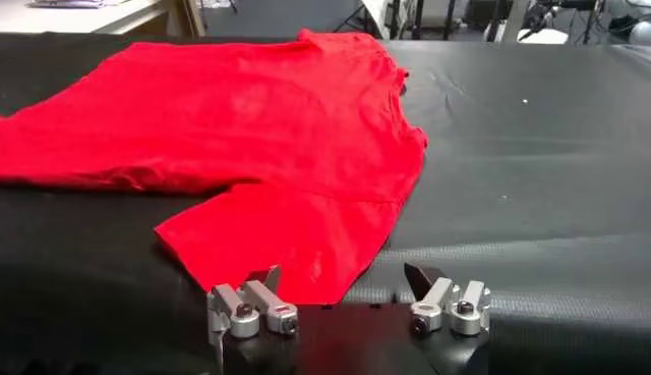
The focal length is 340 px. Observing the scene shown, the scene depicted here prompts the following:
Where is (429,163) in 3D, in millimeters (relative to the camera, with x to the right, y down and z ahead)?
(109, -32, 358)

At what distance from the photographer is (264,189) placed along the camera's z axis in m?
0.304

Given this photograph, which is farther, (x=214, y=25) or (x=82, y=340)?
(x=214, y=25)

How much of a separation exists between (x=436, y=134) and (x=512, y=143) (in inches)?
3.34

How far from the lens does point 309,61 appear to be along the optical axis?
1.800ft

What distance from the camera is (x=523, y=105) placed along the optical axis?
1.482 feet

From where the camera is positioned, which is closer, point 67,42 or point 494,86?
point 494,86

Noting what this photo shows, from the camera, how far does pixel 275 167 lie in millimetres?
335

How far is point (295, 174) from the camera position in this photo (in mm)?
327

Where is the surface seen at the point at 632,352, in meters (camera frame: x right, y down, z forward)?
(0.196, 0.102, 0.214)

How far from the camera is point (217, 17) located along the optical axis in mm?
3862

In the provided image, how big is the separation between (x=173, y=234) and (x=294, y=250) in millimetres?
96

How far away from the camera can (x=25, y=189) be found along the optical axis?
13.02 inches

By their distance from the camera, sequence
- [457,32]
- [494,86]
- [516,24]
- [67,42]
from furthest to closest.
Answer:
[457,32]
[516,24]
[67,42]
[494,86]

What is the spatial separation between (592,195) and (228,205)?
0.340 metres

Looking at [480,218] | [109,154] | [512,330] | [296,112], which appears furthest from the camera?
[296,112]

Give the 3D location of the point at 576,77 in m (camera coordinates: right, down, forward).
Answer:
(0.388, -0.179, 0.516)

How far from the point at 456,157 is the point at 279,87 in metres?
0.258

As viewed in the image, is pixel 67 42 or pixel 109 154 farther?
pixel 67 42

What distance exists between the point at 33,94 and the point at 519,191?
66.4 cm

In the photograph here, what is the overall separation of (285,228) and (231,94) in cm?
26.7

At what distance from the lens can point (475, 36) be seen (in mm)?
3193

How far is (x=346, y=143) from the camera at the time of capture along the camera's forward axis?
37.2 centimetres
